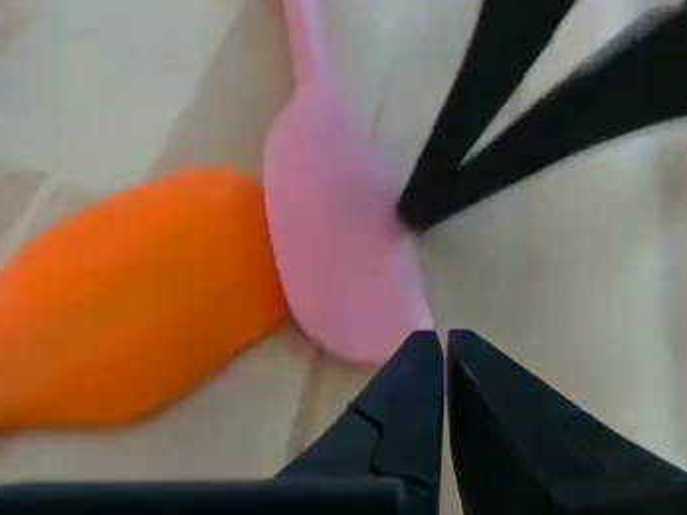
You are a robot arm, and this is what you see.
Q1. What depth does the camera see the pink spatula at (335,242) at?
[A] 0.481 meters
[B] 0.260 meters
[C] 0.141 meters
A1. [C] 0.141 meters

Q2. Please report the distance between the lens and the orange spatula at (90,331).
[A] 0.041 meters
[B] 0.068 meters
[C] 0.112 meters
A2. [C] 0.112 meters

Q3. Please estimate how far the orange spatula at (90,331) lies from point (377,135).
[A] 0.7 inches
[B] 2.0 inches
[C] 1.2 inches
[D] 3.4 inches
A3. [D] 3.4 inches

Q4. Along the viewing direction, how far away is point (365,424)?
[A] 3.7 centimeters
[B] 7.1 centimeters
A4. [B] 7.1 centimeters

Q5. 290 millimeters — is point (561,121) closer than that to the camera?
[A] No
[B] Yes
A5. [B] Yes

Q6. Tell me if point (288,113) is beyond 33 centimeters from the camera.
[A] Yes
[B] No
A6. [B] No

